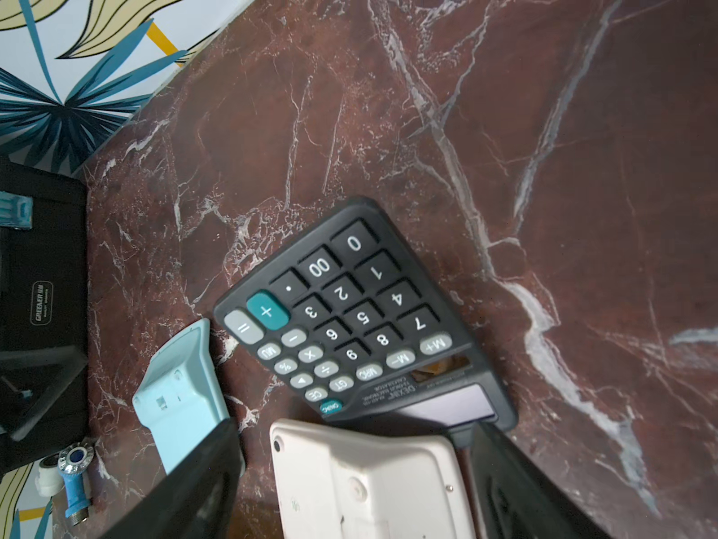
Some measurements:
Prompt: What's the depth of the spot at 521,152 in this frame?
Response: Around 17.2 cm.

Prompt: How far away does the spot at 154,267 sit from the point where this was shot?
Response: Around 37.5 cm.

Prompt: How far apart are the spot at 373,396 and the spot at 154,267 in real space, point to point?
Response: Around 33.2 cm.

Prompt: Please tell me the depth of the spot at 373,396 as seen from the camera.
Response: Around 19.4 cm.

